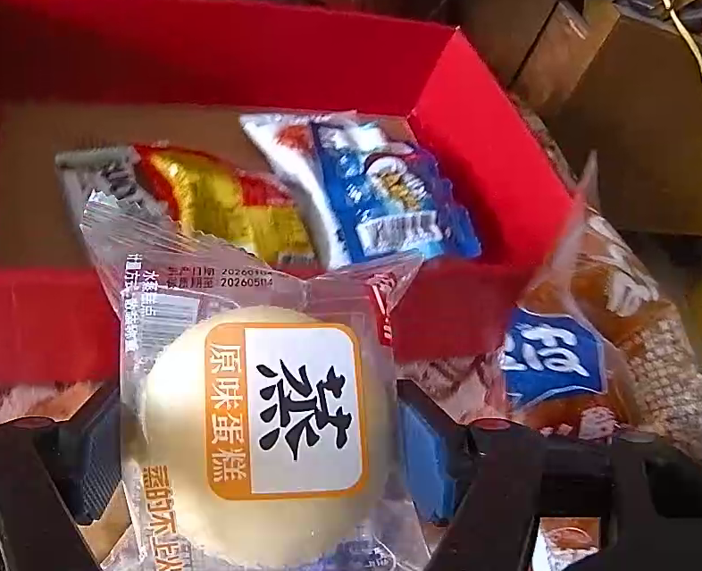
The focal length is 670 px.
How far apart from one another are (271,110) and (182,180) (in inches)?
4.91

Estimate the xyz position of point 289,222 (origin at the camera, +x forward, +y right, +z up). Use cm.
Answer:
(29.5, -2.7, 2.8)

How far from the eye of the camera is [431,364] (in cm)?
31.5

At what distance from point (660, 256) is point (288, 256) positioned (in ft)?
2.615

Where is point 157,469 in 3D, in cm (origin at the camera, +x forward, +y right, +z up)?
(11.9, -3.6, -3.5)

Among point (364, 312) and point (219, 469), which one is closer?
point (219, 469)

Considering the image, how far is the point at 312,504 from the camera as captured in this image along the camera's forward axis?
0.122m

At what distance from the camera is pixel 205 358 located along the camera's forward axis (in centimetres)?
12.5

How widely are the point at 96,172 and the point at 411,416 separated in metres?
0.220

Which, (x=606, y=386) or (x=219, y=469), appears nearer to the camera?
(x=219, y=469)

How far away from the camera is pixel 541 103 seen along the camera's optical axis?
22.17 inches

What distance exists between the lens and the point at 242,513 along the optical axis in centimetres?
11.9

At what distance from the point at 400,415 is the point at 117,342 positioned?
0.426 ft

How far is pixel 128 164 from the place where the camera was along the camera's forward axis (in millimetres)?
297

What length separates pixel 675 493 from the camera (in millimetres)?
82

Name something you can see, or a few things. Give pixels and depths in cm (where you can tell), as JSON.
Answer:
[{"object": "red box", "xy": [20, 314], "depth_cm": 19.6}, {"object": "red-yellow snack packet", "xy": [215, 194], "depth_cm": 28.1}, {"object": "orange bag", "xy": [609, 341]}, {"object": "clear wrapper", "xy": [259, 440]}, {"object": "blue-white packet", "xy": [377, 194], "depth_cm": 31.8}]

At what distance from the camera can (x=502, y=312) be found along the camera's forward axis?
0.948 feet

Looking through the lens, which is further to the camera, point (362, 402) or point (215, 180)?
point (215, 180)
